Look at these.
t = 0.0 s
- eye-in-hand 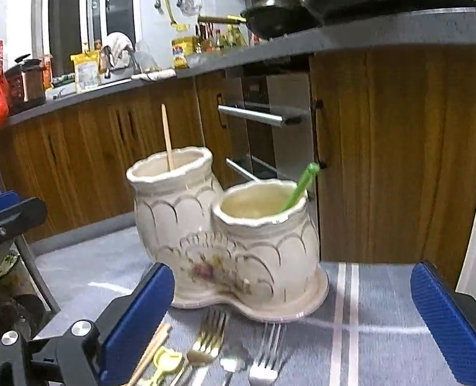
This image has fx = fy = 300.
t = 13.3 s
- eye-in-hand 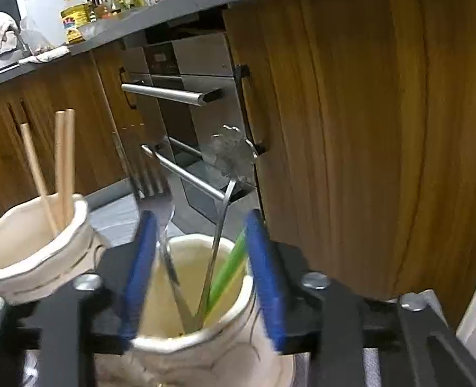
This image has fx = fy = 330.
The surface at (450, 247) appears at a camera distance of 31 centimetres.
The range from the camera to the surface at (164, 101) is 80 centimetres.
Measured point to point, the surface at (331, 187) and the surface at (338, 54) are 19 centimetres apart.
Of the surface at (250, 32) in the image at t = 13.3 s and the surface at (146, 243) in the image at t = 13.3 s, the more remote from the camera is the surface at (250, 32) in the image at t = 13.3 s.
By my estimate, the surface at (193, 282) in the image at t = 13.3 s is 18 centimetres from the camera.
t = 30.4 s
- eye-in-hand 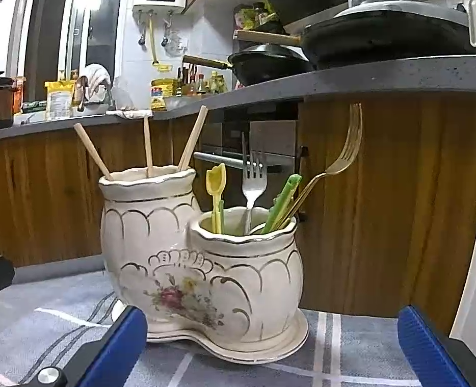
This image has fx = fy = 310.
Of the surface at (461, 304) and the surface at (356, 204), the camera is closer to the surface at (461, 304).
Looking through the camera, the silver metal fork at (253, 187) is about 29 centimetres away.
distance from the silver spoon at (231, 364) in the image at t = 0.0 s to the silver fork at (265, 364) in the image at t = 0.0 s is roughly 3 centimetres
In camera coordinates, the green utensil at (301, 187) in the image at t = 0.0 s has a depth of 24 centimetres.
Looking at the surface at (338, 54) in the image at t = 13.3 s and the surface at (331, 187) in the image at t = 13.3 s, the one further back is the surface at (331, 187) in the image at t = 13.3 s.
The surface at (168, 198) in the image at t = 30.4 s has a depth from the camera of 24 centimetres.
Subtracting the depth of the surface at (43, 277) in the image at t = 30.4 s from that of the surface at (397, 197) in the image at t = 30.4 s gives -98 centimetres.
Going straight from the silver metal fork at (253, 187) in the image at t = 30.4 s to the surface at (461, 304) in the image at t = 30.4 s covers 23 centimetres.
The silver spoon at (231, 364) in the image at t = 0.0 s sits 23 centimetres from the camera.
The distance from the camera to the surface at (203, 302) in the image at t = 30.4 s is 22 centimetres.
